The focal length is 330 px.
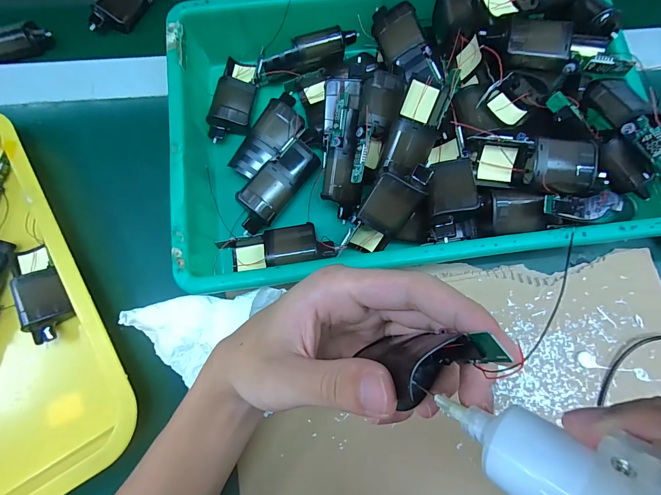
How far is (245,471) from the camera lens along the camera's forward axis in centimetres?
25.6

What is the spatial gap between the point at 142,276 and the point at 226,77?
7.77 inches

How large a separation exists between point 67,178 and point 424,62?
1.135 feet

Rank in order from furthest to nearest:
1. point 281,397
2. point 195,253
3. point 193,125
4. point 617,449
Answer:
point 193,125
point 195,253
point 281,397
point 617,449

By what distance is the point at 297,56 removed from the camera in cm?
30.1

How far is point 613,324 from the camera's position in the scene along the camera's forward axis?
27.4cm

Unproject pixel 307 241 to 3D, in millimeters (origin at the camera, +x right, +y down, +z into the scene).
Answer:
(-19, -5, 271)

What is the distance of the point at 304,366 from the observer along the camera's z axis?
141 mm

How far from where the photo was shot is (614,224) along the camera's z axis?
235mm

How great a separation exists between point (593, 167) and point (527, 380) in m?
0.17

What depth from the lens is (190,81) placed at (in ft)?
0.92

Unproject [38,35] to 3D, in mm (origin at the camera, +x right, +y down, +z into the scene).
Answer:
(-308, -224, 350)

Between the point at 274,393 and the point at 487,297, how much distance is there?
0.692 feet

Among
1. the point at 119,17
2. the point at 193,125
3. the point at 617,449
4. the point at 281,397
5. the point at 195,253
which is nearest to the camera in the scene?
the point at 617,449

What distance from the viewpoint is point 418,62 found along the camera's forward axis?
271 mm

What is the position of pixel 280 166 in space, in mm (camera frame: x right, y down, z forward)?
(-43, -69, 282)

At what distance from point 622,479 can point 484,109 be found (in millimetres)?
239

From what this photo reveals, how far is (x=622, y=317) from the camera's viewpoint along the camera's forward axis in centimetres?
27.6

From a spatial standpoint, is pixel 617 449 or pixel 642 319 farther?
pixel 642 319

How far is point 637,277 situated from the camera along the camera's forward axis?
28.5 centimetres

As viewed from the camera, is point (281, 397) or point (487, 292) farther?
point (487, 292)

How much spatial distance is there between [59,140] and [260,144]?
0.700 ft
